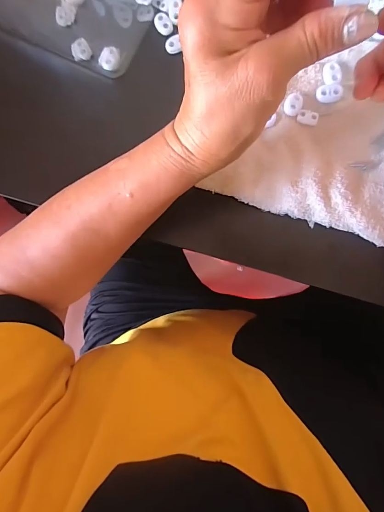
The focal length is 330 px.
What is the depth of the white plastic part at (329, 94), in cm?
29.5
